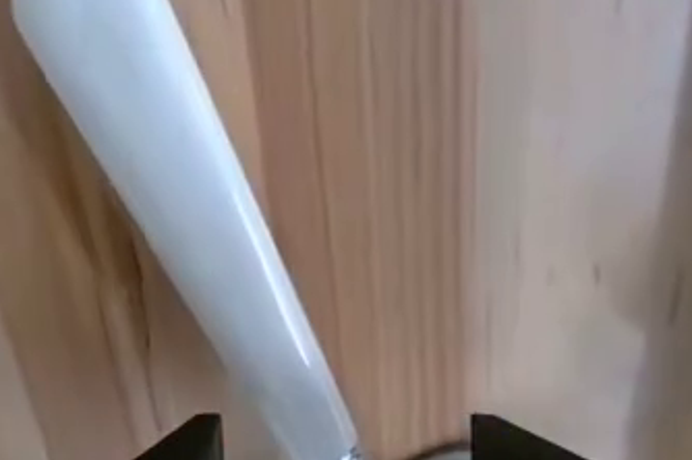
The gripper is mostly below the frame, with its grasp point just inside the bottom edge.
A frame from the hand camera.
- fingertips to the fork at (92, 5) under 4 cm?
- no
